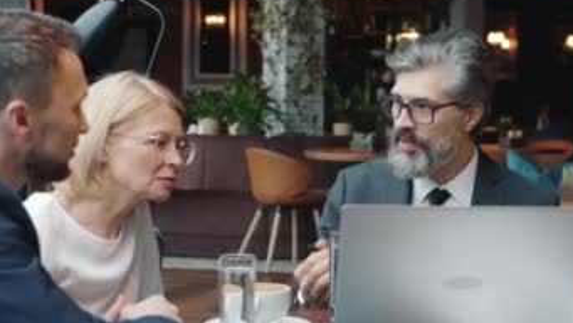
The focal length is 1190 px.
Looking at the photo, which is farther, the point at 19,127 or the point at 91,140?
the point at 91,140

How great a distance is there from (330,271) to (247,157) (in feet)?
20.8

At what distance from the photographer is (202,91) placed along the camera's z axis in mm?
10103

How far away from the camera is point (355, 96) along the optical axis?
10.9m

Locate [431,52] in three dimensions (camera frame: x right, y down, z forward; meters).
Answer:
(0.34, -0.25, 2.79)

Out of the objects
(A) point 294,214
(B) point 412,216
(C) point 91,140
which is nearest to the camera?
(B) point 412,216

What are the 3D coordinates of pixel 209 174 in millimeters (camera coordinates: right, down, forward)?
(-590, 98, 9205)

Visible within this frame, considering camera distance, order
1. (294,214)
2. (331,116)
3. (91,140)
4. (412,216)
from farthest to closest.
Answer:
(331,116) > (294,214) > (91,140) > (412,216)

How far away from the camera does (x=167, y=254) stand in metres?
9.20

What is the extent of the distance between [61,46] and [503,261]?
0.75 meters

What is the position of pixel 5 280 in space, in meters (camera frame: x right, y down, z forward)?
(-0.38, 0.16, 1.65)

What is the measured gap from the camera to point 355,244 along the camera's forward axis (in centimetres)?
177

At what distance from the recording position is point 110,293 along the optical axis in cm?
248

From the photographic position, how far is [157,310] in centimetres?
198

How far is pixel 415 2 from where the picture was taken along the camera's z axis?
1779 cm

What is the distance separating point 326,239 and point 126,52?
17.3m

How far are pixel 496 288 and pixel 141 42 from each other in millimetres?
17550

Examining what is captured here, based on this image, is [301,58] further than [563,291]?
Yes

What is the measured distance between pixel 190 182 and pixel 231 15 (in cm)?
887

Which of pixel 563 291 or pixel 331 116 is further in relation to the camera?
pixel 331 116

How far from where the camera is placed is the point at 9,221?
5.58 ft

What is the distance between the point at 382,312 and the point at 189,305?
529 cm

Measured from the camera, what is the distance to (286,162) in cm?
840
